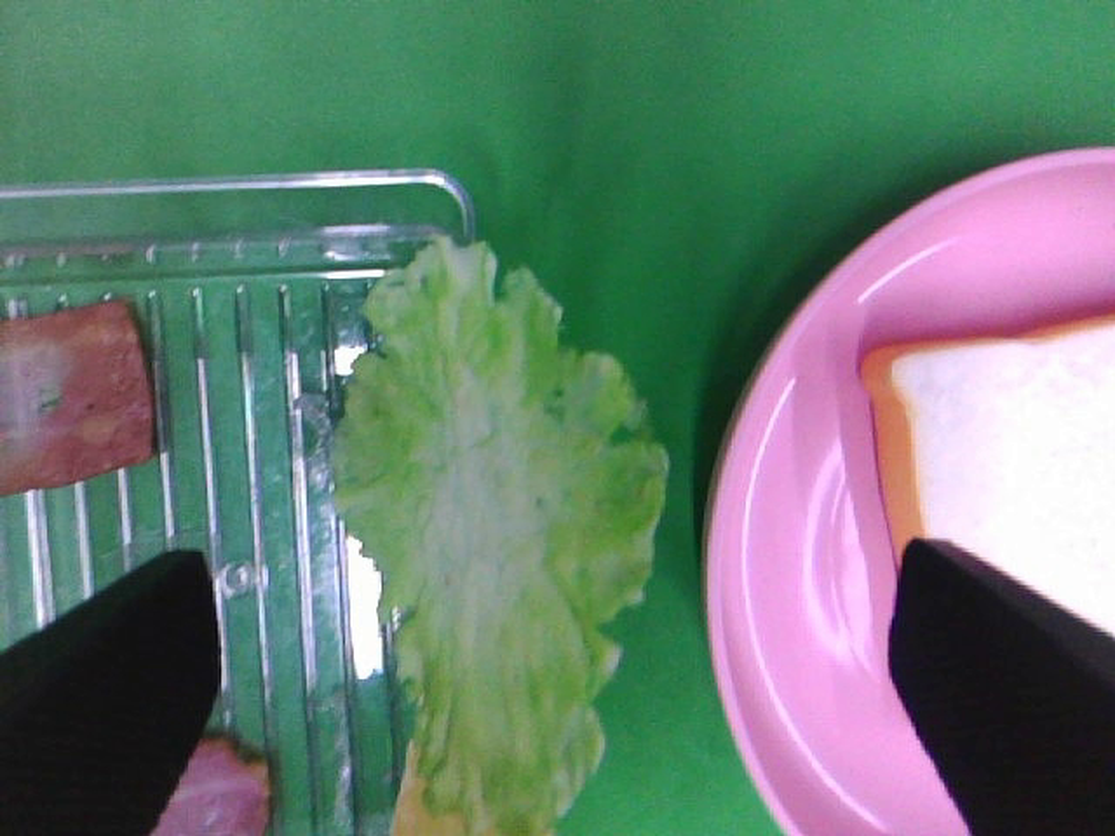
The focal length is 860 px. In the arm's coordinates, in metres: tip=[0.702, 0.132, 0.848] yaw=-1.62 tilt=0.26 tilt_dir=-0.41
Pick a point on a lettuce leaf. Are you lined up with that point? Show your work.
Lettuce leaf: at (500, 465)
Where the gripper would land: (529, 525)
Gap right in the image ≈ -0.004 m
Gap up in the image ≈ 0.009 m
Image right, in the arm's axes = (cos(yaw), sin(yaw)) = (cos(-1.62), sin(-1.62)) = (-0.049, -0.999)
Image up, in the arm's axes = (-sin(yaw), cos(yaw)) = (0.999, -0.049)
Move = gap right * image right + gap up * image up = -0.004 * (-0.049, -0.999) + 0.009 * (0.999, -0.049) = (0.009, 0.004) m
Target = tip + move = (0.702, 0.132) + (0.009, 0.004) = (0.711, 0.136) m
Distance to move = sqrt(0.009^2 + 0.004^2) = 0.010 m
Lined up (within 0.02 m)? 0.010 < 0.02, so yes
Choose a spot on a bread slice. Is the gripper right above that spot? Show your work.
Bread slice: at (993, 425)
Where the gripper would land: (529, 525)
Gap right in the image ≈ 0.121 m
Gap up in the image ≈ 0.011 m
Image right, in the arm's axes = (cos(yaw), sin(yaw)) = (cos(-1.62), sin(-1.62)) = (-0.049, -0.999)
Image up, in the arm's axes = (-sin(yaw), cos(yaw)) = (0.999, -0.049)
Move = gap right * image right + gap up * image up = 0.121 * (-0.049, -0.999) + 0.011 * (0.999, -0.049) = (0.005, -0.121) m
Target = tip + move = (0.702, 0.132) + (0.005, -0.121) = (0.707, 0.011) m
Distance to move = sqrt(0.005^2 + (-0.121)^2) = 0.121 m
Lined up (within 0.02 m)? 0.121 >= 0.02, so no
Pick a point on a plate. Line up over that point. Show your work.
Plate: at (1007, 251)
Where the gripper would land: (529, 525)
Gap right in the image ≈ 0.134 m
Gap up in the image ≈ 0.055 m
Image right, in the arm's axes = (cos(yaw), sin(yaw)) = (cos(-1.62), sin(-1.62)) = (-0.049, -0.999)
Image up, in the arm's axes = (-sin(yaw), cos(yaw)) = (0.999, -0.049)
Move = gap right * image right + gap up * image up = 0.134 * (-0.049, -0.999) + 0.055 * (0.999, -0.049) = (0.048, -0.137) m
Target = tip + move = (0.702, 0.132) + (0.048, -0.137) = (0.750, -0.005) m
Distance to move = sqrt(0.048^2 + (-0.137)^2) = 0.145 m
Lined up before moving (within 0.02 m)? 0.145 >= 0.02, so no
